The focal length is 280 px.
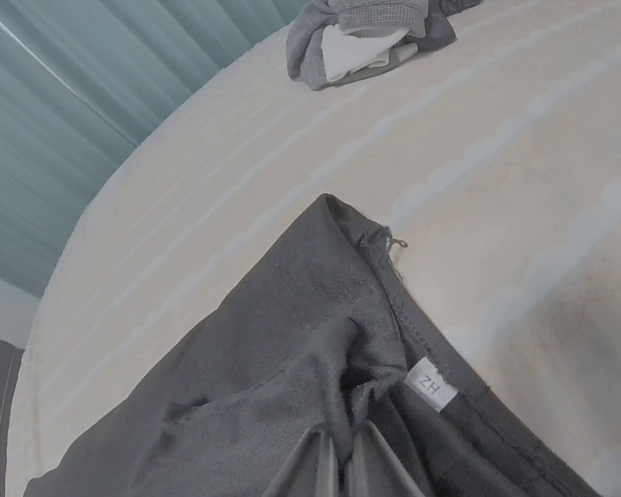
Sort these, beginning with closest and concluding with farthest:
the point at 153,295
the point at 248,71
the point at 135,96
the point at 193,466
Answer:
the point at 193,466 → the point at 153,295 → the point at 248,71 → the point at 135,96

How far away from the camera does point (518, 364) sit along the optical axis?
0.081 meters

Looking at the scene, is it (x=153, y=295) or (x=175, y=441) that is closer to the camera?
(x=175, y=441)

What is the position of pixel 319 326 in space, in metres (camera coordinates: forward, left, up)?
(0.121, -0.004, -0.035)

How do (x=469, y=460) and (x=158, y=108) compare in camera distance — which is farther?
(x=158, y=108)

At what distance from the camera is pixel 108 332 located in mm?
278

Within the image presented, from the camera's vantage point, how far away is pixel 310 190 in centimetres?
19.9

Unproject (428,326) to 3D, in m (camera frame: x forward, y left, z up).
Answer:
(0.106, -0.049, -0.032)

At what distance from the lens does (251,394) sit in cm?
12.3

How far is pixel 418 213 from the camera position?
142 millimetres

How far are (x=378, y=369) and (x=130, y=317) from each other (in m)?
0.274

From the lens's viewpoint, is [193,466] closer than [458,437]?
No

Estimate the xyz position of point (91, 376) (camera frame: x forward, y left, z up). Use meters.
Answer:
(0.258, 0.265, -0.143)

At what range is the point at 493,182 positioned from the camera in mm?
127

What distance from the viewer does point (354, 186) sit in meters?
0.179

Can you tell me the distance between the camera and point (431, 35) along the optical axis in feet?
0.739

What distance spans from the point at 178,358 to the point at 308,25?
1.274 feet

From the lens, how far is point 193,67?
1.226m

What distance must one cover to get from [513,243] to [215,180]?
294 millimetres

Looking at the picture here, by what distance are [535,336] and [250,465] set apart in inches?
5.23

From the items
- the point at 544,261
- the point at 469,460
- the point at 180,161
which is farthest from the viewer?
the point at 180,161

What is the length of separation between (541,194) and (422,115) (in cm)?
10.9

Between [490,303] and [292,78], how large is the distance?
1.296ft
